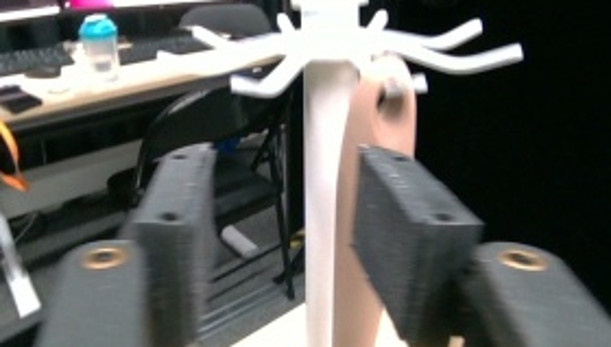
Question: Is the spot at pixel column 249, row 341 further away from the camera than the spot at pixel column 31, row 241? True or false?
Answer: false

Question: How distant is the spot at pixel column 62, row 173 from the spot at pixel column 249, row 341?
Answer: 1.25 meters

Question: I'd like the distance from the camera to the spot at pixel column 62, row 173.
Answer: 1.55 meters

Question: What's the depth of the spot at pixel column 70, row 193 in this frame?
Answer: 1.60 meters

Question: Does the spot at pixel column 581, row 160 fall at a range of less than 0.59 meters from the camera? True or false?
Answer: false

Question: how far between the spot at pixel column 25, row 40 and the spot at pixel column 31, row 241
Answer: 0.82 meters

